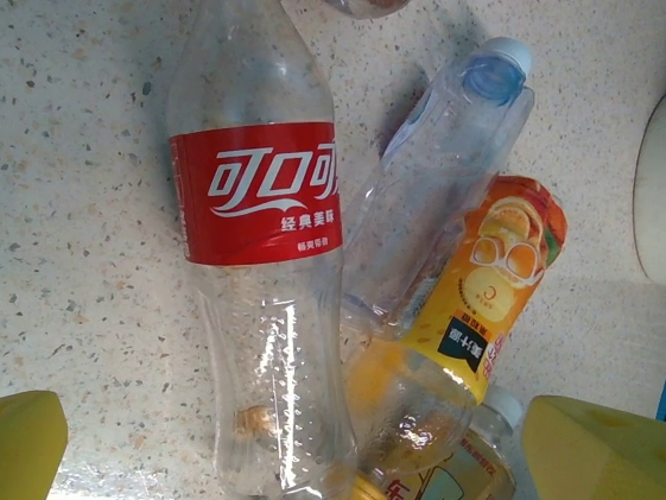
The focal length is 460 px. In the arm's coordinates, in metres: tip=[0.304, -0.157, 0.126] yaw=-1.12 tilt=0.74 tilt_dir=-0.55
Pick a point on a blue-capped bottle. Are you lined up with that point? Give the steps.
Blue-capped bottle: pixel (446, 189)
Where the gripper would land, going straight down: (121, 310)
Gap right in the image: about 0.166 m
Gap up in the image: about 0.050 m
Image right, in the arm's axes = (cos(yaw), sin(yaw)) = (cos(-1.12), sin(-1.12)) = (0.436, -0.900)
Image up, in the arm's axes = (-sin(yaw), cos(yaw)) = (0.900, 0.436)
Move = gap right * image right + gap up * image up = 0.166 * (0.436, -0.900) + 0.050 * (0.900, 0.436) = (0.117, -0.128) m
Target = tip + move = (0.304, -0.157) + (0.117, -0.128) = (0.421, -0.285) m
Length of the move = sqrt(0.117^2 + (-0.128)^2) = 0.173 m
Lined up (within 0.02 m)? 0.173 >= 0.02, so no
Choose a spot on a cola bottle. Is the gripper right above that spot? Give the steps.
Cola bottle: pixel (257, 201)
Where the gripper would land, going straight down: (121, 310)
Gap right in the image: about 0.028 m
Gap up in the image: about 0.043 m
Image right, in the arm's axes = (cos(yaw), sin(yaw)) = (cos(-1.12), sin(-1.12)) = (0.436, -0.900)
Image up, in the arm's axes = (-sin(yaw), cos(yaw)) = (0.900, 0.436)
Move = gap right * image right + gap up * image up = 0.028 * (0.436, -0.900) + 0.043 * (0.900, 0.436) = (0.051, -0.006) m
Target = tip + move = (0.304, -0.157) + (0.051, -0.006) = (0.355, -0.163) m
Length of the move = sqrt(0.051^2 + (-0.006)^2) = 0.051 m
Lined up (within 0.02 m)? 0.051 >= 0.02, so no
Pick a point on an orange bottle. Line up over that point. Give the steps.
Orange bottle: pixel (482, 284)
Where the gripper would land, going straight down: (121, 310)
Gap right in the image: about 0.166 m
Gap up in the image: about 0.001 m
Image right, in the arm's axes = (cos(yaw), sin(yaw)) = (cos(-1.12), sin(-1.12)) = (0.436, -0.900)
Image up, in the arm's axes = (-sin(yaw), cos(yaw)) = (0.900, 0.436)
Move = gap right * image right + gap up * image up = 0.166 * (0.436, -0.900) + 0.001 * (0.900, 0.436) = (0.073, -0.149) m
Target = tip + move = (0.304, -0.157) + (0.073, -0.149) = (0.377, -0.306) m
Length of the move = sqrt(0.073^2 + (-0.149)^2) = 0.166 m
Lined up before moving (within 0.02 m)? 0.166 >= 0.02, so no
